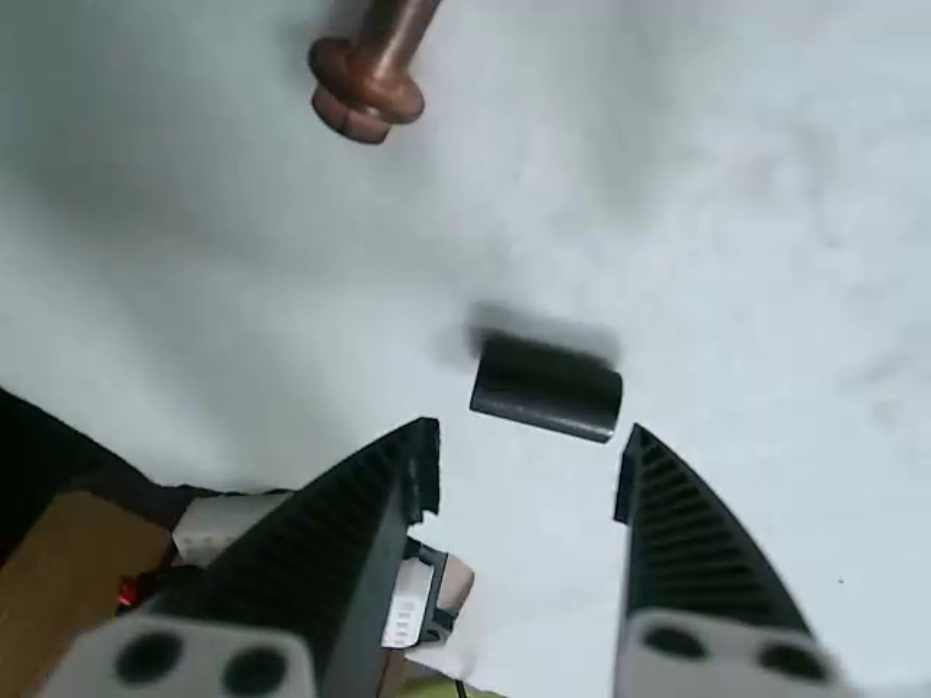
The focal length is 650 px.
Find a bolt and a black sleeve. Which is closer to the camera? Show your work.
Bolt: at (371, 76), depth ≈ 10.8 cm
Black sleeve: at (546, 387), depth ≈ 15.7 cm
Compare the depths: 10.8 < 15.7
Closer to the camera: bolt
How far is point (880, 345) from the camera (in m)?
0.14
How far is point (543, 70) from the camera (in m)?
0.11
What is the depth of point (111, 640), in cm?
7.4
